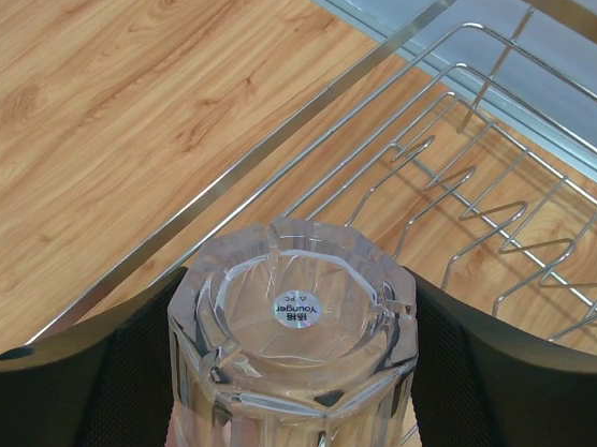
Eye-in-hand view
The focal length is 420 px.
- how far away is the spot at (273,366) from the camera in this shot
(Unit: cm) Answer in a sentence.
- The estimated depth of the spot at (273,366) from the camera is 9.1 centimeters.
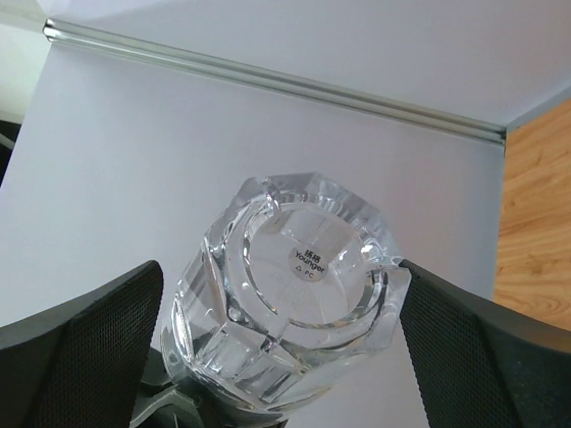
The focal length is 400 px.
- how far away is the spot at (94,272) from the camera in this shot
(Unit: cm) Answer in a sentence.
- The estimated depth of the spot at (94,272) from the camera is 70.6 centimeters.
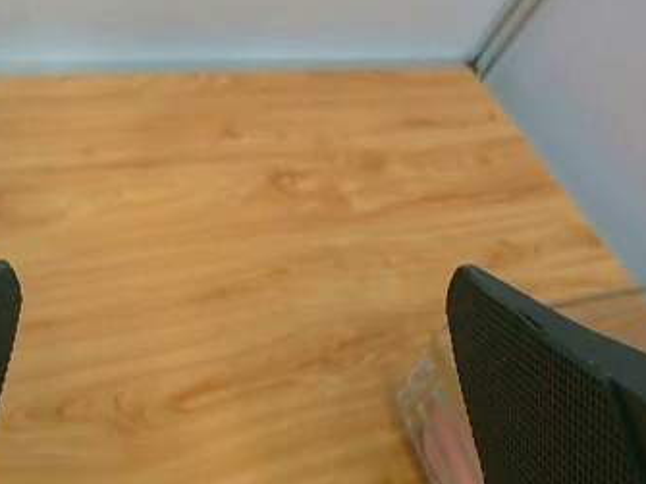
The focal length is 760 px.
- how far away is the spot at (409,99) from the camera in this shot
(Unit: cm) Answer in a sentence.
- The estimated depth of the spot at (409,99) from the camera is 90.3 centimeters.
